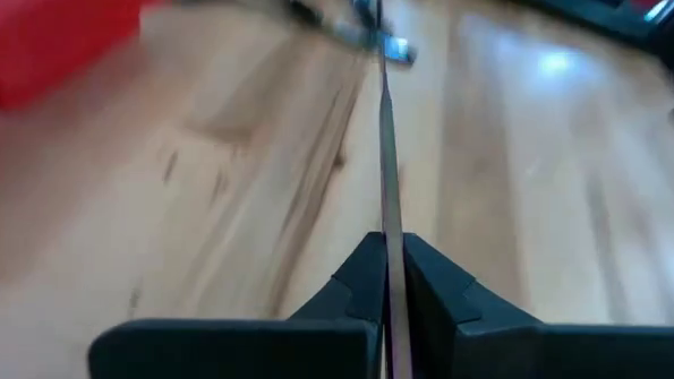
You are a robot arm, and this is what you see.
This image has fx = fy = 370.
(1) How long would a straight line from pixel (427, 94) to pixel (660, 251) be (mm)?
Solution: about 163 mm
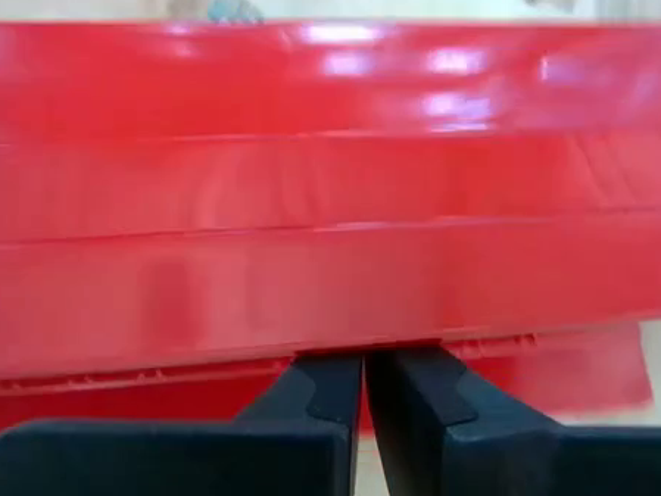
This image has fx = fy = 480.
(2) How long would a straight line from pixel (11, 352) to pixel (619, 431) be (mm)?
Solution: about 70 mm
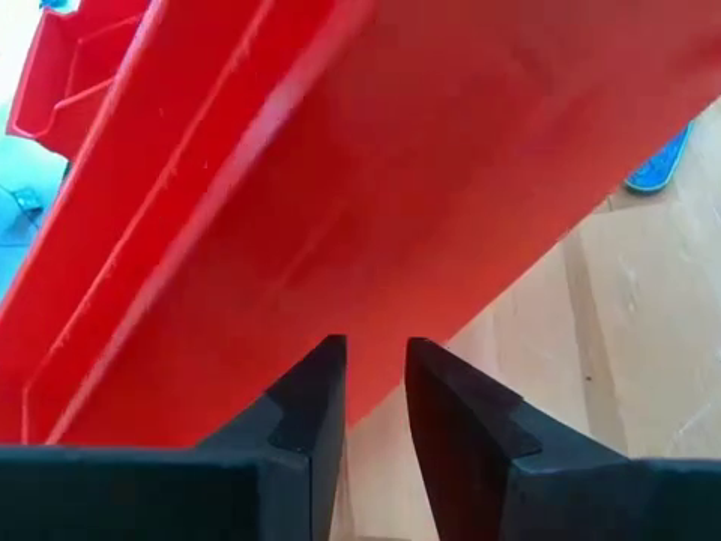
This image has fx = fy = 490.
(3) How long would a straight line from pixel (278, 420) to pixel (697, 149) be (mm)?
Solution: about 251 mm
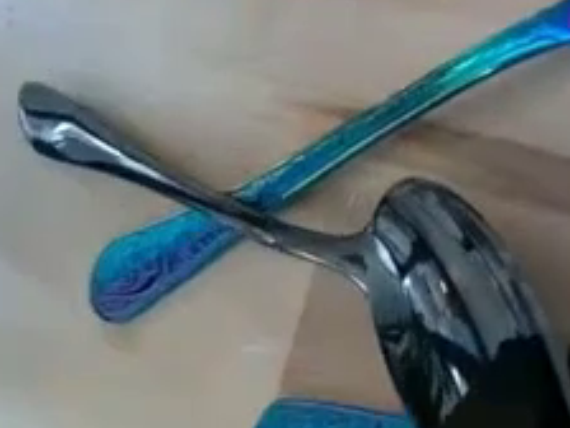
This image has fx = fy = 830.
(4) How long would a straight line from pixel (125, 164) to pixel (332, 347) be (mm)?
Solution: about 77 mm
